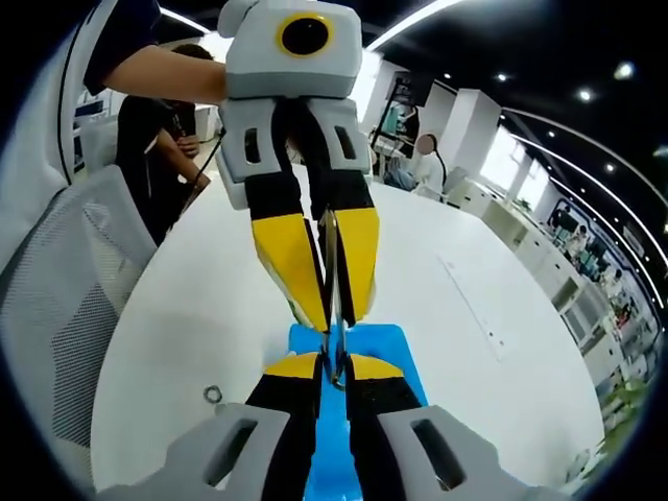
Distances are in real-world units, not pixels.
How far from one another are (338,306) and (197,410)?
188 mm

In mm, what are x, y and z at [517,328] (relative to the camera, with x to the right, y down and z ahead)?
(424, 169, 366)

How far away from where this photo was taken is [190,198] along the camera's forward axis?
751mm

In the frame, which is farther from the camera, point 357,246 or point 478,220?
point 478,220

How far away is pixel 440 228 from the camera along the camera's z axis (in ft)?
2.17

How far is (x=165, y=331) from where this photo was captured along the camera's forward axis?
18.7cm

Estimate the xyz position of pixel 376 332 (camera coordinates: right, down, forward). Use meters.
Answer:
(0.044, 0.084, 0.229)

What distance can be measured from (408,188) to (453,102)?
3.26 metres

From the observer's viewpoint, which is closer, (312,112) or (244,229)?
(312,112)

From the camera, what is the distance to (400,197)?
77.1 centimetres

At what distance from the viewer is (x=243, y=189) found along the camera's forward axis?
8.6 cm

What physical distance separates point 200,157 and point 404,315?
3.25 metres

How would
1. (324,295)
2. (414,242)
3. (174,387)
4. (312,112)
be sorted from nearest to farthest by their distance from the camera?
(324,295) → (312,112) → (174,387) → (414,242)

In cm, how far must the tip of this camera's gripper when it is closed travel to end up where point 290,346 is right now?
7.9

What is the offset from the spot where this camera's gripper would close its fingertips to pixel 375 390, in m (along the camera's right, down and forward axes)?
(0.011, -0.010, -0.053)

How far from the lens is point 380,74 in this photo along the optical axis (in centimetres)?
311.2

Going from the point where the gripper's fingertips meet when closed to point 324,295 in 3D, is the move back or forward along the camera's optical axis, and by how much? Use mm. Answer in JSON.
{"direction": "back", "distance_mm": 41}

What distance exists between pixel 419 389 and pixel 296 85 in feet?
0.85

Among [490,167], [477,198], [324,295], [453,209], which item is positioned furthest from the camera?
[490,167]

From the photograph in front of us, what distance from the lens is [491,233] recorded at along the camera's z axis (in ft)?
2.84

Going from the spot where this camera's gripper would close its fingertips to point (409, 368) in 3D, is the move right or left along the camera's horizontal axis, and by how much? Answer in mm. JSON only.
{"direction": "right", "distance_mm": 71}

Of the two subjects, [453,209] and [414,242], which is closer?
[414,242]

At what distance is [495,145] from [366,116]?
292.1cm

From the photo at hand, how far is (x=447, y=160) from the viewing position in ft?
11.49

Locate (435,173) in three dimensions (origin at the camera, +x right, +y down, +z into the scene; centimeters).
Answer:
(104.1, -85.5, 202.4)

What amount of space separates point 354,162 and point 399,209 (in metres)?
0.60

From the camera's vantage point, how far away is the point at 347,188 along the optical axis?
9.7 cm
